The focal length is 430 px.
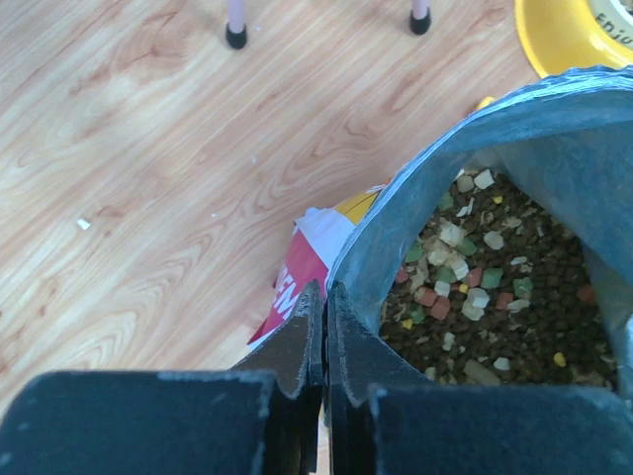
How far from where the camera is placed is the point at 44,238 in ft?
1.350

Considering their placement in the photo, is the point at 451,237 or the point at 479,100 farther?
the point at 479,100

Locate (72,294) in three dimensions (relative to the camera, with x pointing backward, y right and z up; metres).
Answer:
(-0.411, -0.232, -0.054)

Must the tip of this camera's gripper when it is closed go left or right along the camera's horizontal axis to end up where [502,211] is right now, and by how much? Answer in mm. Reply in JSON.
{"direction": "right", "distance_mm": 127}

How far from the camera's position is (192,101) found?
41.0cm

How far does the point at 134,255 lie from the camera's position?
0.410m

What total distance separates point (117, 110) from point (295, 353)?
0.401m

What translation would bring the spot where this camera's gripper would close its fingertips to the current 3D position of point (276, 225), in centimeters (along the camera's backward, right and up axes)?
(-25.8, -4.1, 3.1)

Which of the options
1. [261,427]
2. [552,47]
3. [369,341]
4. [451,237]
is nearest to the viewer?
[261,427]

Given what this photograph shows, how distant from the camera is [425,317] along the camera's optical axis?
12.28 inches

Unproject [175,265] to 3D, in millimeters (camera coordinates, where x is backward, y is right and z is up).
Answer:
(-409, -133, -27)

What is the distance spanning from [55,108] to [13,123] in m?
0.043

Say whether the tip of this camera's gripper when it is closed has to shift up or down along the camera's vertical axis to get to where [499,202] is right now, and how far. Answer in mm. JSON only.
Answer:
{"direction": "up", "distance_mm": 44}

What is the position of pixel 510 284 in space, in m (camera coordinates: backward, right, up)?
(-0.298, 0.138, -0.033)

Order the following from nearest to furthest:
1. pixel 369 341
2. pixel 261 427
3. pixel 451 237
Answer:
pixel 261 427
pixel 369 341
pixel 451 237

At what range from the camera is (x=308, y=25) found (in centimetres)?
40.9

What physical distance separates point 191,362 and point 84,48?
1.035 ft

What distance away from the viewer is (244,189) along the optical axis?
1.340ft

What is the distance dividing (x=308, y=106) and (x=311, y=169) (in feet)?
0.198

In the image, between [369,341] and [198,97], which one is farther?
[198,97]

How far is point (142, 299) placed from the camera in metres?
0.410

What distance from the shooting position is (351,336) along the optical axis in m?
0.097

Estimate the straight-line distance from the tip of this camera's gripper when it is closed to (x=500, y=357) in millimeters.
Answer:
207

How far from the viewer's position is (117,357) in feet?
1.344

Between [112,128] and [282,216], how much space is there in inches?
7.17

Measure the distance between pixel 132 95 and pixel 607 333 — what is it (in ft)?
1.450

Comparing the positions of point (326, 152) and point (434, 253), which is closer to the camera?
point (434, 253)
